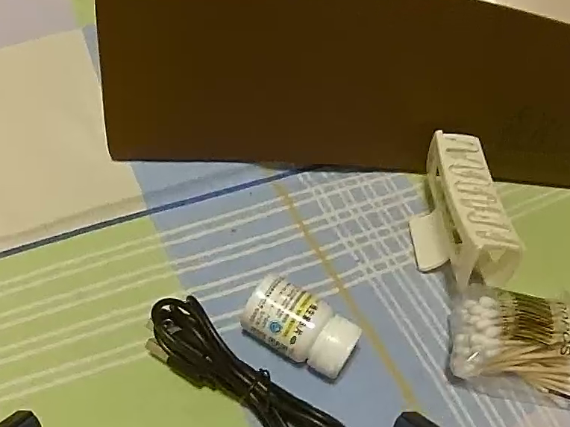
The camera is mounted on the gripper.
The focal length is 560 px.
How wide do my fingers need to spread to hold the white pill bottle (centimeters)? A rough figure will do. 3
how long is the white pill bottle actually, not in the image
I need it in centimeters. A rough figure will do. 5
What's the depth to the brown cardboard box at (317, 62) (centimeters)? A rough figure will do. 23
